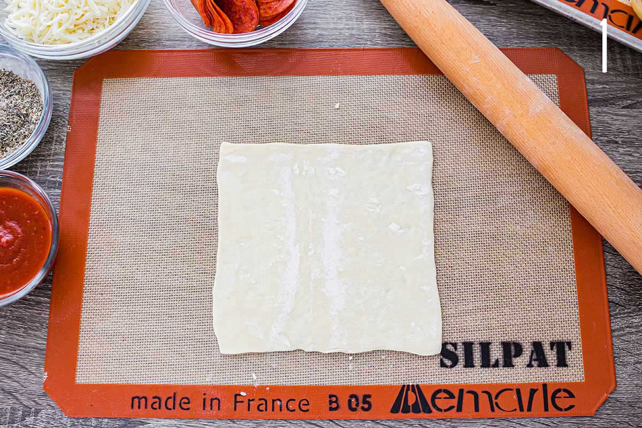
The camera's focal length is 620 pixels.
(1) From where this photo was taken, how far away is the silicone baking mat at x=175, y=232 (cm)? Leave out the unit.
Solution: 48.5
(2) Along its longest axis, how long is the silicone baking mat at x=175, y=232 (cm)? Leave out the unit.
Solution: 42.3
